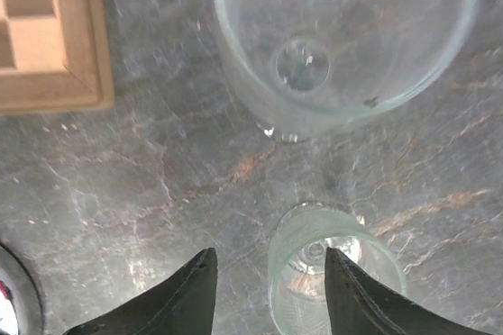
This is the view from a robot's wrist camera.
The chessboard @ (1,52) is positioned to the gripper's left.
Ignoring sideways offset, the chessboard is ahead of the fingertips along the gripper's axis by sixteen centimetres.
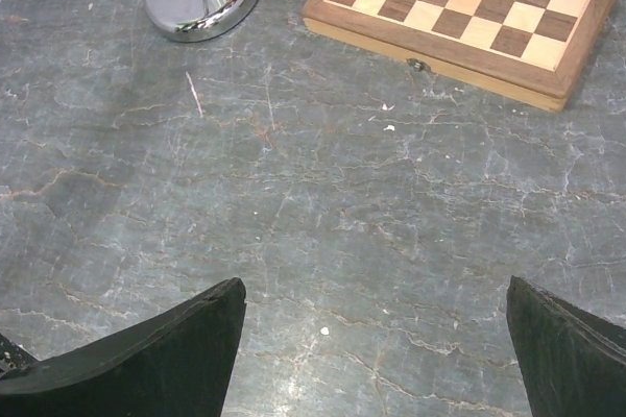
The chessboard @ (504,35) is positioned to the gripper's right.
Ignoring sideways offset, the chessboard is ahead of the fingertips along the gripper's axis by thirty-three centimetres.
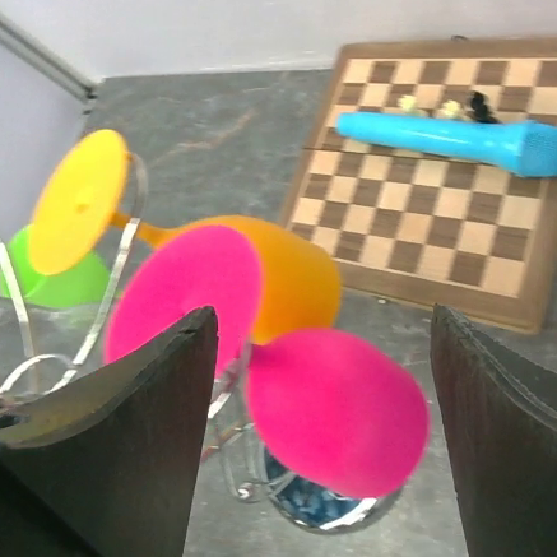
The chessboard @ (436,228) is positioned to the gripper's right.
Ignoring sideways offset, the chessboard is ahead of the fingertips along the gripper's axis by twenty-seven centimetres.
